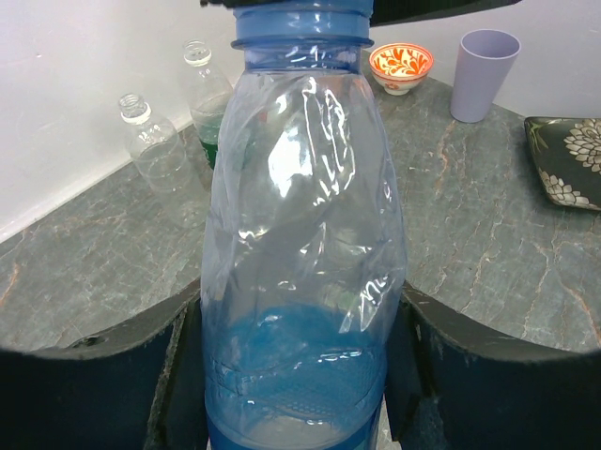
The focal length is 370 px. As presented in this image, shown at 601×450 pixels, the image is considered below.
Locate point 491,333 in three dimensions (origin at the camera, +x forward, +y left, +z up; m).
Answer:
(0.082, -0.042, -0.024)

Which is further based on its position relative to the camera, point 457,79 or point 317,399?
point 457,79

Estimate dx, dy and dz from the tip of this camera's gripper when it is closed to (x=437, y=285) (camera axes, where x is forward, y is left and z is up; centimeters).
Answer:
(31.7, -16.8, -5.7)

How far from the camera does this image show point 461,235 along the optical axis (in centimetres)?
50.7

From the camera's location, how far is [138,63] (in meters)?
0.598

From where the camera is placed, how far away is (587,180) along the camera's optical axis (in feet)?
1.758

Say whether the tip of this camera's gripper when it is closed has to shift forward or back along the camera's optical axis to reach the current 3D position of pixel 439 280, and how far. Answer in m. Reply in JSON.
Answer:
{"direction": "forward", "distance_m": 0.321}

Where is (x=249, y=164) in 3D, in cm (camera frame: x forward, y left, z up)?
(7.9, 1.2, 1.3)

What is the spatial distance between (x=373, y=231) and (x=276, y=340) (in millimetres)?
33

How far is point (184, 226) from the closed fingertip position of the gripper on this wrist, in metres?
0.442

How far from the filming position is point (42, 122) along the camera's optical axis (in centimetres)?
54.2

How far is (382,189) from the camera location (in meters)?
0.084

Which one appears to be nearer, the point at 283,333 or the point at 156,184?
the point at 283,333

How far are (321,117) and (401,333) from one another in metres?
0.065

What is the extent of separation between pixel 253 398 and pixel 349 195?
5.2 cm

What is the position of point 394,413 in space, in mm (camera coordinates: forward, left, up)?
(113, -28, -58)

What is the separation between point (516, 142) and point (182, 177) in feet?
1.736

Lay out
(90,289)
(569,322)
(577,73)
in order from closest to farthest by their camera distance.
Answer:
(569,322) < (90,289) < (577,73)

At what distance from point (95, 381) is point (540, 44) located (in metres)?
0.763

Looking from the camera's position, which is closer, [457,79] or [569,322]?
[569,322]

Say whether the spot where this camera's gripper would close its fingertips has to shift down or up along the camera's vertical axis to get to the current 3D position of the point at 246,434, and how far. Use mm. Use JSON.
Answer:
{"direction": "down", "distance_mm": 32}

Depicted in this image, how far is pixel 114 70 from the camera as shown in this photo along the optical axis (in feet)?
1.892

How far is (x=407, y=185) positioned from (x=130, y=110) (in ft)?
1.285

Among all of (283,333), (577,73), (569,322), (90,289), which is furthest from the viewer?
(577,73)

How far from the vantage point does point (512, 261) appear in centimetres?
47.9

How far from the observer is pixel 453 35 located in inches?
27.23

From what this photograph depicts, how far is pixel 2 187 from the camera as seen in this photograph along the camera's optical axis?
0.547m
